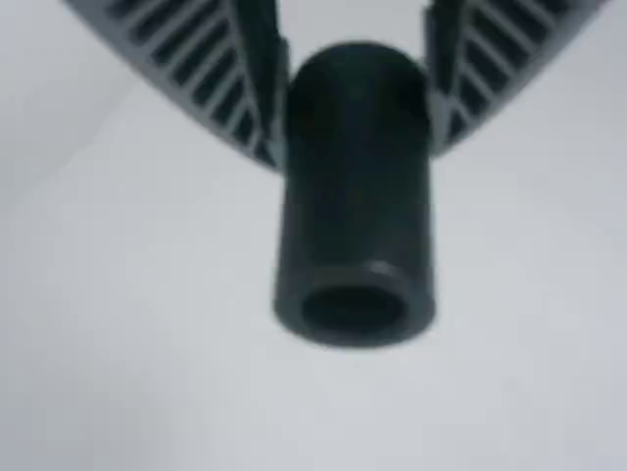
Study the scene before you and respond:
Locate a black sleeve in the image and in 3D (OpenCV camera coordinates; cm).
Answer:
(355, 196), at (0.9, -0.6, 8.5)

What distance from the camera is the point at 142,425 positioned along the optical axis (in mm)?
272

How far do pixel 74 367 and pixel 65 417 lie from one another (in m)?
0.041

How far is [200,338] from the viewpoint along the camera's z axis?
0.247 metres

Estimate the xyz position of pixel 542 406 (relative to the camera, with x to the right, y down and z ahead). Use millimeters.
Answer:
(140, 106, 267)

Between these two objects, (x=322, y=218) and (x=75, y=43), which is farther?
(x=75, y=43)

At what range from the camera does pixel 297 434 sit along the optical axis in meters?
0.275

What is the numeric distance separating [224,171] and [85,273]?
0.305 ft

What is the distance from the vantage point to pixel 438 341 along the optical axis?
0.249 meters

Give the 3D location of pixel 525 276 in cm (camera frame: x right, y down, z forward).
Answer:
(11.3, 2.5, 23.2)

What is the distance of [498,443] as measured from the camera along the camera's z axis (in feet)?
0.915

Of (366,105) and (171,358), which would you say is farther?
(171,358)

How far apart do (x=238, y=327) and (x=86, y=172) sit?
11.0cm

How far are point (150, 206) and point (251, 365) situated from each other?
0.350 ft

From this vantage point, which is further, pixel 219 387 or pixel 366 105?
pixel 219 387

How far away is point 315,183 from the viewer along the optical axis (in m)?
0.090

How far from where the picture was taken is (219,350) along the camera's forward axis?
251 mm

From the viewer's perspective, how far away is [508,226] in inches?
8.70
